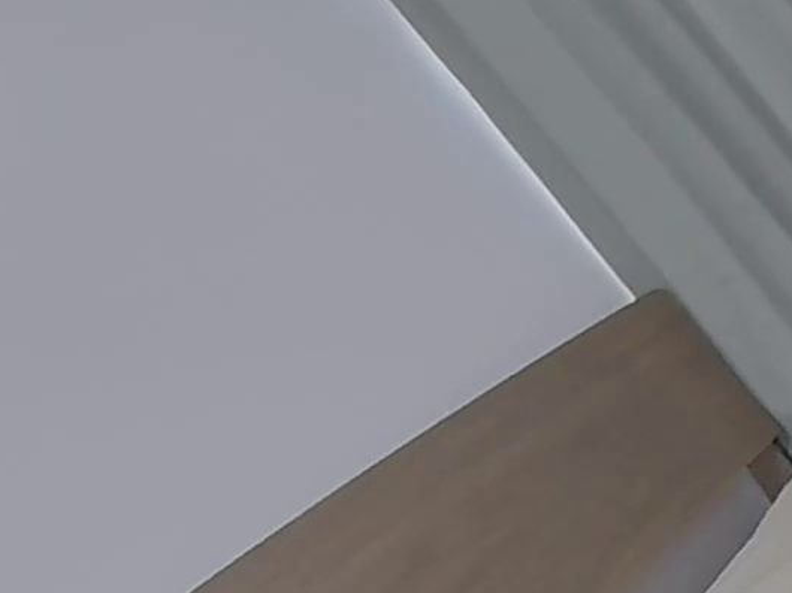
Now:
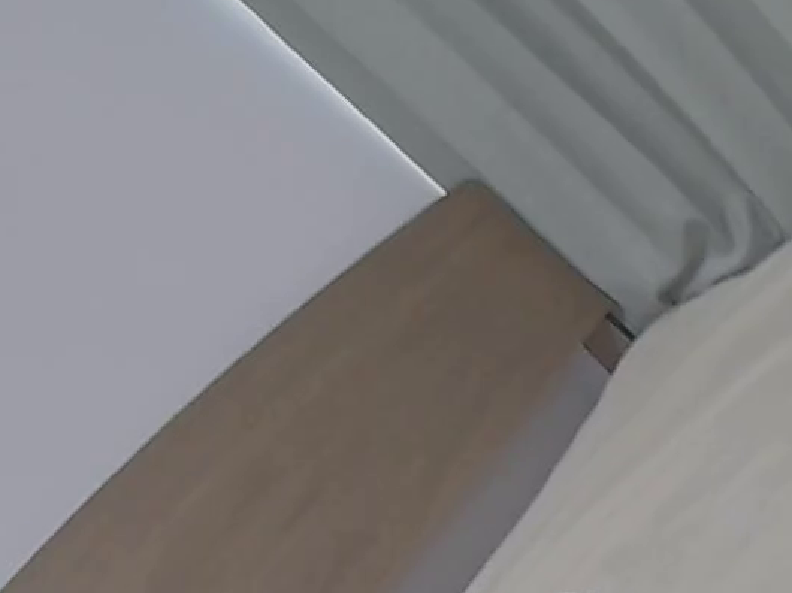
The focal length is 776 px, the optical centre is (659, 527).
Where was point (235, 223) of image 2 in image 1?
[433, 302]
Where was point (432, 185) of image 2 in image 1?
[624, 291]
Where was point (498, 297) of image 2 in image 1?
[673, 411]
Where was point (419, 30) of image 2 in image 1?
[630, 142]
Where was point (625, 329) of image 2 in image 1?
[791, 457]
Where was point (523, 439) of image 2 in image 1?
[680, 554]
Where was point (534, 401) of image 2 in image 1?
[694, 517]
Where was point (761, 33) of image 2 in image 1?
out of view
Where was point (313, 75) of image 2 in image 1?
[521, 169]
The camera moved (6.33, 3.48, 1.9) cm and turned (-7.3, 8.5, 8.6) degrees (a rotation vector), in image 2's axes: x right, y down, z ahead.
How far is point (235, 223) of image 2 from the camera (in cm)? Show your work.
Same point in image 1: (433, 302)
Lens distortion: too large to triangulate
Estimated depth ≈ 117.3 cm
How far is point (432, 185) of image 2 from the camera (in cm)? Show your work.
Same point in image 1: (624, 291)
Lens distortion: too large to triangulate
Estimated depth ≈ 143.9 cm
